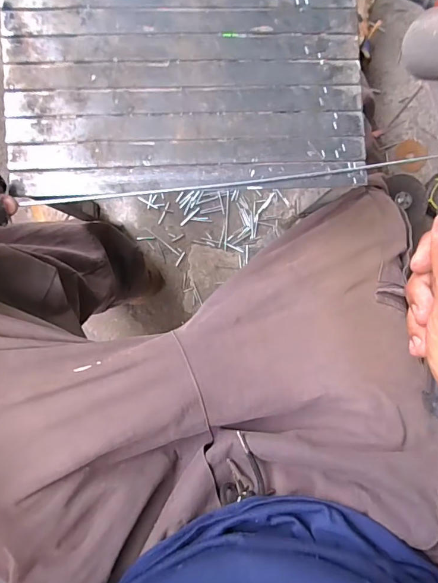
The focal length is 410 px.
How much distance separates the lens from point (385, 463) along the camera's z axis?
0.362m

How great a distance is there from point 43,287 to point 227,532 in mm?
287

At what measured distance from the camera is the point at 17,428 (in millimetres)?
319

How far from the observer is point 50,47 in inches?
15.35

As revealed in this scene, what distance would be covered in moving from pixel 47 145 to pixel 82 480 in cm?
30.3

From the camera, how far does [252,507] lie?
351 mm

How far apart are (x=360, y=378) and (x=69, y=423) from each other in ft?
0.879

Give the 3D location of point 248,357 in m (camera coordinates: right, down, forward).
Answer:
(0.028, 0.063, 0.395)

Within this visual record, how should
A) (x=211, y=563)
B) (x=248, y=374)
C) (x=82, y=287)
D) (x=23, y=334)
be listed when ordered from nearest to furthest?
(x=211, y=563), (x=23, y=334), (x=248, y=374), (x=82, y=287)

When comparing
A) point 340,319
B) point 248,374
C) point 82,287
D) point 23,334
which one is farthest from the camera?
point 82,287

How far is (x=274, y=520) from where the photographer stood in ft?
1.140

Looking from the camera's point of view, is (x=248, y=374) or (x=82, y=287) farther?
(x=82, y=287)

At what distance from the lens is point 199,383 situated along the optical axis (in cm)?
37.4

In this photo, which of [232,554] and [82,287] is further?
[82,287]

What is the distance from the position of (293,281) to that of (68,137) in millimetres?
264

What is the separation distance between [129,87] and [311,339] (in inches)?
11.98

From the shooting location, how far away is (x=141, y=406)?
13.96 inches

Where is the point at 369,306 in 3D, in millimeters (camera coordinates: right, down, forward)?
(164, 16, 441)

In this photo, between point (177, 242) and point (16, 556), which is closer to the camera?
point (16, 556)

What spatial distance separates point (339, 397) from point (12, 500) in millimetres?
284

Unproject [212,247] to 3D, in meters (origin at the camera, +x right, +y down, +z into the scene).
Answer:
(-0.012, -0.086, 0.785)

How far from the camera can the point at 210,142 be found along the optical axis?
1.295ft

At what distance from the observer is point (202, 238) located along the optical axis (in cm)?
78.6
